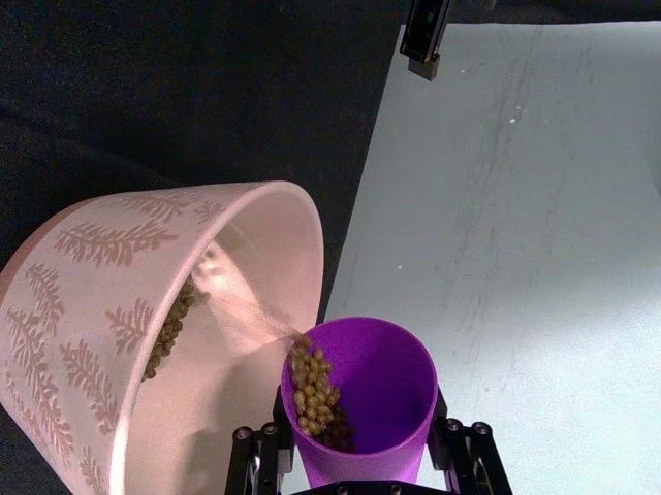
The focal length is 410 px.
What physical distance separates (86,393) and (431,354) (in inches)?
28.53

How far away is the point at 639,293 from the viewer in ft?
2.23

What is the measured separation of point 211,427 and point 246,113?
0.587 feet

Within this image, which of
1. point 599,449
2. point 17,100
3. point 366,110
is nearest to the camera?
point 17,100

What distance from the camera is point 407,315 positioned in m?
0.78

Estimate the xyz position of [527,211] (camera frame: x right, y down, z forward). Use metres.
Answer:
(0.362, -0.066, 0.741)

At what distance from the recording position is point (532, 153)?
74.9 centimetres

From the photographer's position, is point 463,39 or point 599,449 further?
point 463,39

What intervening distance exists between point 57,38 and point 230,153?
0.377ft

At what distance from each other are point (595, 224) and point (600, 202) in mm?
40

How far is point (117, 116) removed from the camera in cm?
16.6

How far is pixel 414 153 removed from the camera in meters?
0.81

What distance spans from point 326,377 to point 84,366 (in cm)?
8.9

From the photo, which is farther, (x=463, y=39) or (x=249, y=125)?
(x=463, y=39)

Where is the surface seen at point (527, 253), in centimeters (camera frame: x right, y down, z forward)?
(35.8, 0.9, 73.4)

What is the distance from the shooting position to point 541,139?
0.75 meters

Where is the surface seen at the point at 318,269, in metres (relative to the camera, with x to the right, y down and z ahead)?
(-0.006, 0.011, 0.208)

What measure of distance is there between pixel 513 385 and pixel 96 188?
745mm

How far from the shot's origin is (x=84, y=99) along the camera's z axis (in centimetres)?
15.1

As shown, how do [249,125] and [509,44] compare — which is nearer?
[249,125]

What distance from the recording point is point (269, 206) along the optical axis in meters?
0.16

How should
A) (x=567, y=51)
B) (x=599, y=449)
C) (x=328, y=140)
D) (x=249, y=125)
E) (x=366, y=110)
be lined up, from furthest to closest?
(x=567, y=51) → (x=599, y=449) → (x=366, y=110) → (x=328, y=140) → (x=249, y=125)

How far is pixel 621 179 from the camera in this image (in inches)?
27.78
